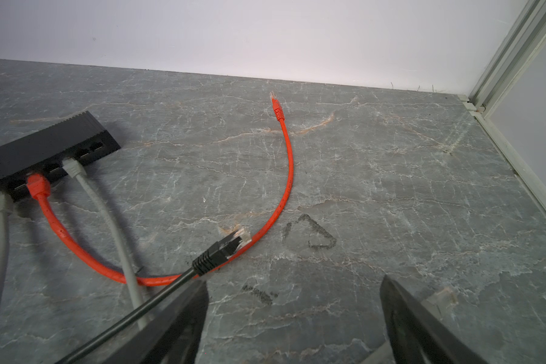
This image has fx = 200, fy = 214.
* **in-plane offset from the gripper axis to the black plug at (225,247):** 5 centimeters left / 2 centimeters down
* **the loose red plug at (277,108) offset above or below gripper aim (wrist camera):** 3 centimeters up
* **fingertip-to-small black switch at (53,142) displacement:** 27 centimeters left, then 1 centimeter up, then 17 centimeters forward
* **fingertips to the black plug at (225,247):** 7 centimeters
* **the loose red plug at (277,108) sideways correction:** 2 centimeters left
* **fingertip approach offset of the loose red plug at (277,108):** 25 centimeters
